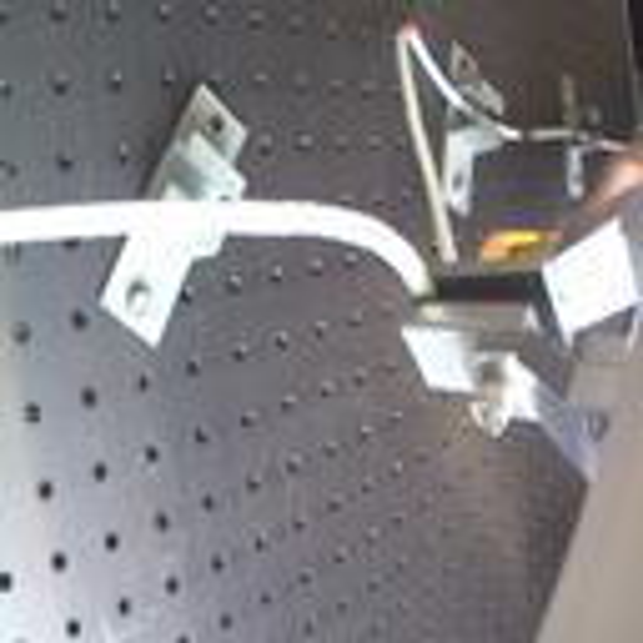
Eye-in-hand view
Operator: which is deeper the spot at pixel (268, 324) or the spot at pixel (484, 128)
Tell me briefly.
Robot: The spot at pixel (484, 128), by depth.
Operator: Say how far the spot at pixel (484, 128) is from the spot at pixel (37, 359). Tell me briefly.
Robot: Around 28.2cm.
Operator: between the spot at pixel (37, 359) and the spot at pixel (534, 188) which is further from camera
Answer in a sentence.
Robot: The spot at pixel (534, 188) is further away.
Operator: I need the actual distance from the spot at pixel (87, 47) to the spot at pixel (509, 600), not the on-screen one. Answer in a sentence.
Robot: The distance is about 43.0cm.
